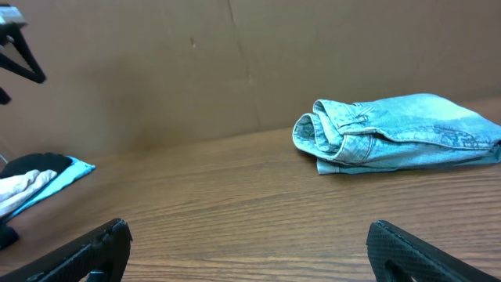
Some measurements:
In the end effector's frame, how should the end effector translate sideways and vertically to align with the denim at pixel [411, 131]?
Move 23.8 cm to the right and 7.2 cm down.

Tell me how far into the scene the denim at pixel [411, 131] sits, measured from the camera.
Approximately 37.1 cm.

